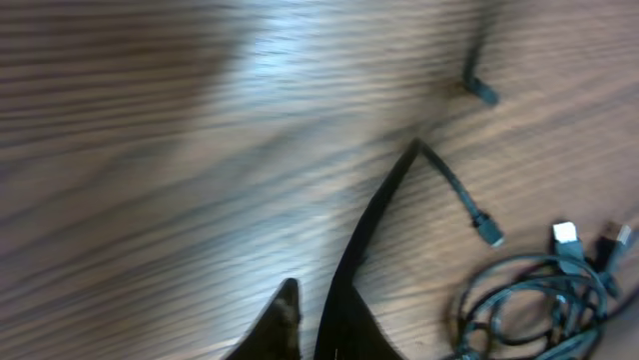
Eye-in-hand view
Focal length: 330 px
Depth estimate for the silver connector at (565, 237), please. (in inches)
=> Roughly 9.3 in
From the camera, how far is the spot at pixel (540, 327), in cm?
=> Roughly 27.7 cm
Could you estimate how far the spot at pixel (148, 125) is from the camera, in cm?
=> Roughly 13.3 cm
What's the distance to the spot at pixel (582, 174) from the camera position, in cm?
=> Roughly 21.9 cm
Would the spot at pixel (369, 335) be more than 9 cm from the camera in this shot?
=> No
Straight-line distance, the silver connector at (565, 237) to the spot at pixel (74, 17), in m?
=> Roughly 0.310 m
